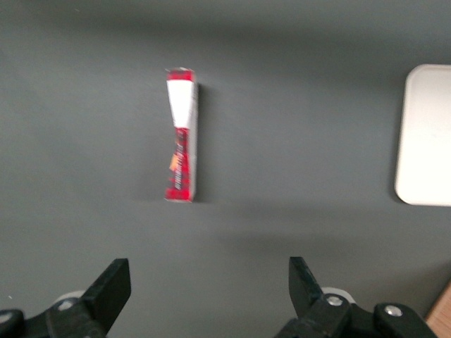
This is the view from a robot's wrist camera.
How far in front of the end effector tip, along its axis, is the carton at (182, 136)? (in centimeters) 28.5 centimeters.
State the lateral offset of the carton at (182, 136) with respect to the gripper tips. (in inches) 2.3 inches left.
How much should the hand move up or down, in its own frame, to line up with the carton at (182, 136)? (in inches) 2.5 inches up.
